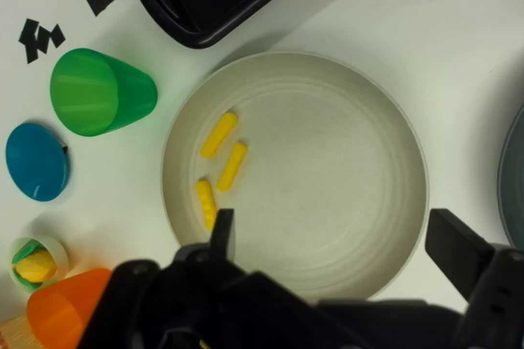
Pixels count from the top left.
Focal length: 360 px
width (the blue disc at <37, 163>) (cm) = 9.9
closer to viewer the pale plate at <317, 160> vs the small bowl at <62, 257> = pale plate
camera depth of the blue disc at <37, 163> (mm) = 440
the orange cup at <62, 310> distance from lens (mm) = 386
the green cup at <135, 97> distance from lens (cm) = 33.5
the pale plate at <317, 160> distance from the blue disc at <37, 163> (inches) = 13.6
